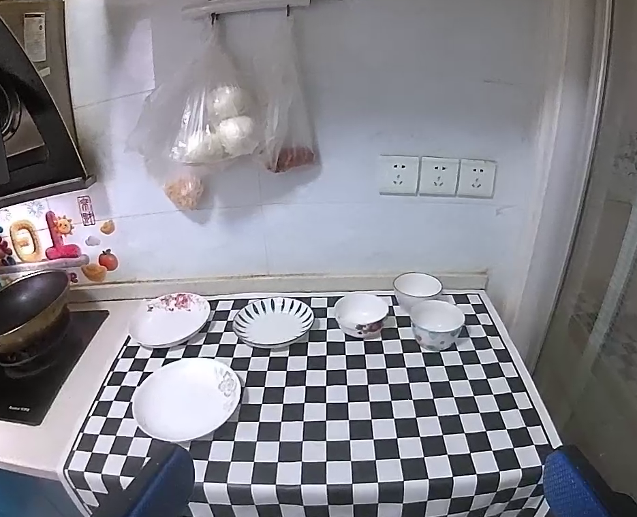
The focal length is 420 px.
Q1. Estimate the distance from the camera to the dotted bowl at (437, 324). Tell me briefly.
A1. Depth: 788 millimetres.

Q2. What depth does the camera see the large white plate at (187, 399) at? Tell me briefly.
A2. Roughly 683 millimetres.

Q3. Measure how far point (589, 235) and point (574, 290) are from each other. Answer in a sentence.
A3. It's about 117 millimetres.

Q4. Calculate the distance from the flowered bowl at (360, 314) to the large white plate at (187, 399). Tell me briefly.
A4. About 384 millimetres.

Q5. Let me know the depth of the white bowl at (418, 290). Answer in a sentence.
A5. It's roughly 879 millimetres from the lens.

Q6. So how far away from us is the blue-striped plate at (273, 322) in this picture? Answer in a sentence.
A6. Its depth is about 859 millimetres.

